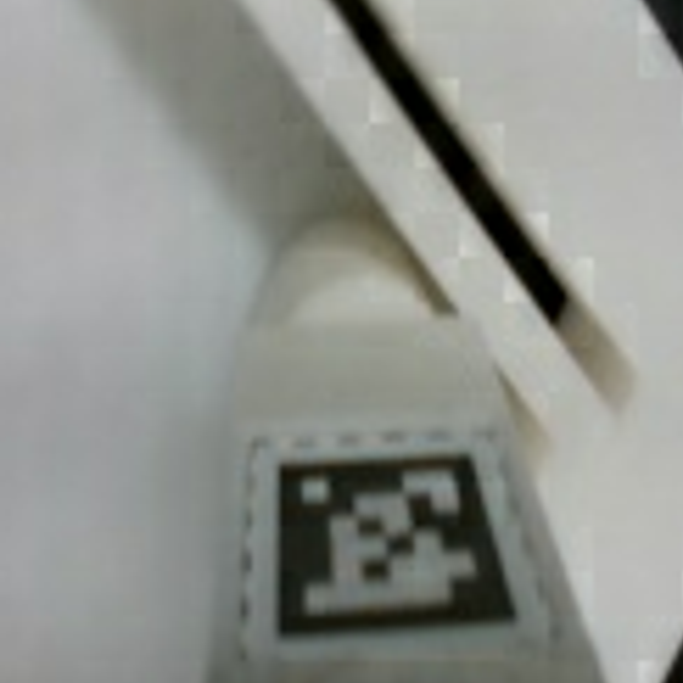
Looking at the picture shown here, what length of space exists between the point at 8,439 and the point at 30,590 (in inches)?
0.58

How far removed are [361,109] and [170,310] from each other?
4.2 centimetres

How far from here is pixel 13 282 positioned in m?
0.14

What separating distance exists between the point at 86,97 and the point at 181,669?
54mm

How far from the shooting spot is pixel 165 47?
0.13 meters

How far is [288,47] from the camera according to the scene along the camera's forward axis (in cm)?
11.1

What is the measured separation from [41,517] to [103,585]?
0.01 metres

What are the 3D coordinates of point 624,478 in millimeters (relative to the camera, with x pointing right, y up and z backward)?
(38, -11, -120)

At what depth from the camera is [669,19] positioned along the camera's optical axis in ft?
0.47

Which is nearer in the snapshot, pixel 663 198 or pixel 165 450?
pixel 663 198

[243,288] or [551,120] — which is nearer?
[551,120]

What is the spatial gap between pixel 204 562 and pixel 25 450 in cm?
3.0

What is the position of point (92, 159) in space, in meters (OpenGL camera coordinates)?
(-0.038, 0.016, -0.135)

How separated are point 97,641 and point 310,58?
0.07m

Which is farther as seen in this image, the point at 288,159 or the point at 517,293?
the point at 288,159

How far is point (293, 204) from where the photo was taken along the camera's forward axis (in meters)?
0.14

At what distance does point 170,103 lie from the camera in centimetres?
13.5

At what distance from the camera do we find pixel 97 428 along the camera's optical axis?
141 millimetres

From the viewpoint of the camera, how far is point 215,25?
0.14m

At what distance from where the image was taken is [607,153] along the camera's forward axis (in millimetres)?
114

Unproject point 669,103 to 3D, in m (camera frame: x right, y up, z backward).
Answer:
(0.042, 0.017, -0.114)
